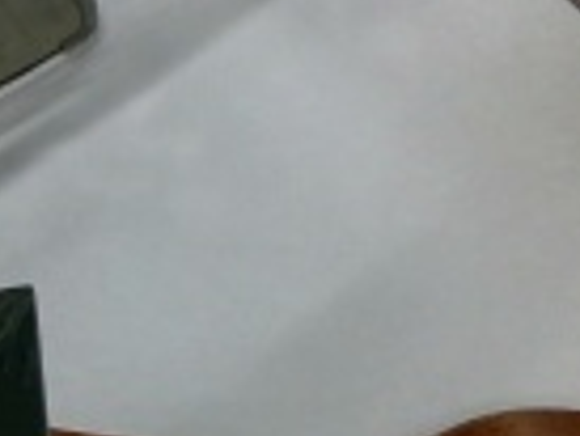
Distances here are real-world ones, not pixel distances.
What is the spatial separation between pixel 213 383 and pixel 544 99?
0.368 feet

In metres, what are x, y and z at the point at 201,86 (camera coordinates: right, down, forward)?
(-0.022, -0.033, 0.237)

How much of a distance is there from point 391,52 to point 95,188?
0.085m

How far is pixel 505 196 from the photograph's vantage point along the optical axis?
0.728 feet

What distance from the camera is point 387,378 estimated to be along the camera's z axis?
0.199 metres

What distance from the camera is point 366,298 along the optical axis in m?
0.208

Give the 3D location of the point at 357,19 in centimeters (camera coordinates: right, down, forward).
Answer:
(1.8, -5.3, 24.9)

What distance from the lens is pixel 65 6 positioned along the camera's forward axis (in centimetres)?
22.8

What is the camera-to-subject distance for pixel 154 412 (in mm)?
195

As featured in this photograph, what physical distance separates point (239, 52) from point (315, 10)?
2.5 centimetres

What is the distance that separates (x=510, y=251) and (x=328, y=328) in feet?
0.156

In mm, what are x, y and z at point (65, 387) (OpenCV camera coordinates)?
(-48, 37, 197)

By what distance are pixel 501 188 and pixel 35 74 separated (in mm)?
121

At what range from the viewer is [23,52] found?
22.9 cm

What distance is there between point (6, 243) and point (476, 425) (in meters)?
0.114

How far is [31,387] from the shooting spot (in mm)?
94

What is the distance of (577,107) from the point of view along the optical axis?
0.236 meters

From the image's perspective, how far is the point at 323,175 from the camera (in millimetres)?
224
